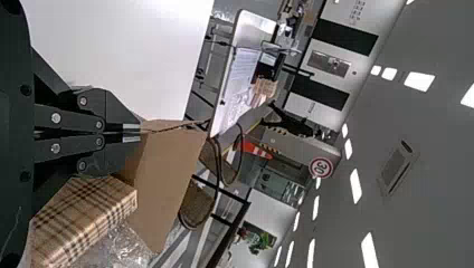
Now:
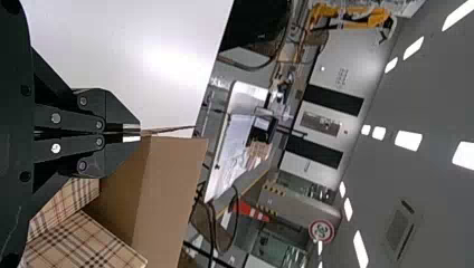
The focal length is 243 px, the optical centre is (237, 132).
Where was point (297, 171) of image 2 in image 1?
[301, 112]
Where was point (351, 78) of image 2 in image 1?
[367, 12]
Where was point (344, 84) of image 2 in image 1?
[359, 19]
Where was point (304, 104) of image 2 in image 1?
[313, 42]
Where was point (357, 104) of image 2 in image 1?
[370, 42]
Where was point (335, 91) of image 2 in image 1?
[349, 26]
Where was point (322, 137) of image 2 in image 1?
[329, 78]
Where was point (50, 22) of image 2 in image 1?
out of view
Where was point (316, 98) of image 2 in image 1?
[327, 36]
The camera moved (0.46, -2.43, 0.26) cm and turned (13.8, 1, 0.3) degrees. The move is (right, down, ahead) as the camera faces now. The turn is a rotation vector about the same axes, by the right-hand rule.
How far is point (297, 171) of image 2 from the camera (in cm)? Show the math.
Match in image 1: (301, 112)
Lens distortion: small
Corrected for the turn = (301, 112) rotated by (-13.8, -1, -0.3) degrees = (297, 171)
Parallax in x = 297 - 297 = 0 px, too small to triangulate
Depth ~ 878.7 cm
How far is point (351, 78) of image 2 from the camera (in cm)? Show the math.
Match in image 1: (367, 12)
Lens distortion: small
Corrected for the turn = (367, 12) rotated by (-13.8, -1, -0.3) degrees = (351, 78)
Parallax in x = 351 - 351 = 0 px, too small to triangulate
Depth ~ 822.6 cm
